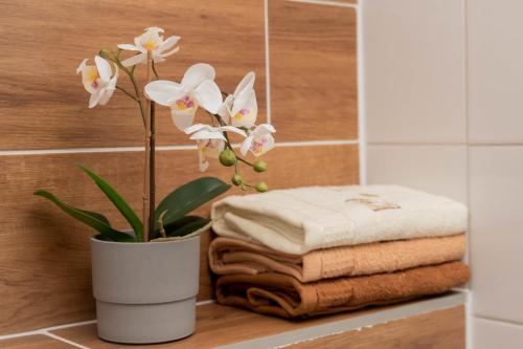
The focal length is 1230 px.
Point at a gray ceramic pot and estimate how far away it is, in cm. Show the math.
Pixel: (145, 289)
Edges: (96, 305), (198, 273)
Size in pixels = √((198 − 96)² + (305 − 273)²) = 107 px
Physical size ≈ 11.8 cm
Distance from the camera = focal length × physical size ÷ size in pixels = 1230 × 11.8 ÷ 107 = 135.6 cm
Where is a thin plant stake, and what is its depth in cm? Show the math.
Pixel: (148, 155)
Edges: (145, 241), (150, 50)
Size in pixels = √((150 − 145)² + (241 − 50)²) = 191 px
Physical size ≈ 21.2 cm
Distance from the camera = focal length × physical size ÷ size in pixels = 1230 × 21.2 ÷ 191 = 136.5 cm
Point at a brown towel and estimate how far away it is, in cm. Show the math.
Pixel: (333, 257)
Edges: (209, 261), (462, 253)
Size in pixels = √((462 − 209)² + (261 − 253)²) = 253 px
Physical size ≈ 31.1 cm
Distance from the camera = focal length × physical size ÷ size in pixels = 1230 × 31.1 ÷ 253 = 151.2 cm
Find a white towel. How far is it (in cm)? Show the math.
Pixel: (337, 217)
Edges: (213, 217), (467, 213)
Size in pixels = √((467 − 213)² + (217 − 213)²) = 254 px
Physical size ≈ 31.3 cm
Distance from the camera = focal length × physical size ÷ size in pixels = 1230 × 31.3 ÷ 254 = 151.6 cm
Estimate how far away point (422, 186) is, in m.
1.671
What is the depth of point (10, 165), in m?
1.402
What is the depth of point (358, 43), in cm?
174.4
